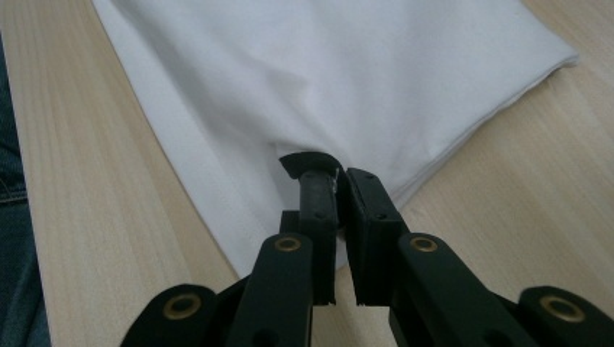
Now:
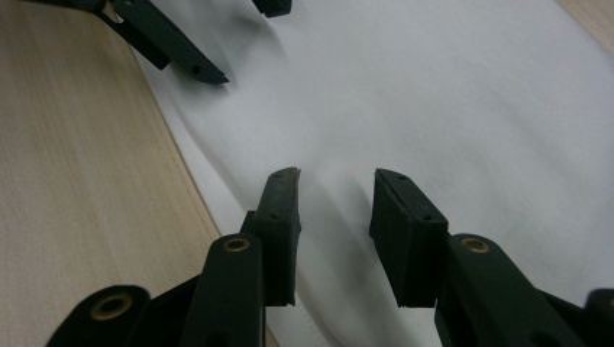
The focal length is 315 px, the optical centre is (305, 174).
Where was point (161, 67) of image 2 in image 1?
moved
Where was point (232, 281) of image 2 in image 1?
on the gripper
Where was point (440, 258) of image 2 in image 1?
on the gripper
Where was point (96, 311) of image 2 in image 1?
on the gripper
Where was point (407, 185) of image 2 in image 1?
on the gripper
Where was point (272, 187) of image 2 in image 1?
on the gripper
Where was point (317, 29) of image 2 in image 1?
out of view
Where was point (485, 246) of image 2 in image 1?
on the gripper
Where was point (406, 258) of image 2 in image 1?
on the gripper
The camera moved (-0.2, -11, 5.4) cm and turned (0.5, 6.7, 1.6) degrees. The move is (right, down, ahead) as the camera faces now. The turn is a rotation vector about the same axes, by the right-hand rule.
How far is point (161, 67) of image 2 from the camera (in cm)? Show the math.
Same point in image 1: it moved, so can't triangulate
Estimated depth ≈ 11.6 cm
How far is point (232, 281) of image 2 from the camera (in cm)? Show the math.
Same point in image 1: it moves with the camera, so can't triangulate
Estimated depth ≈ 5.7 cm
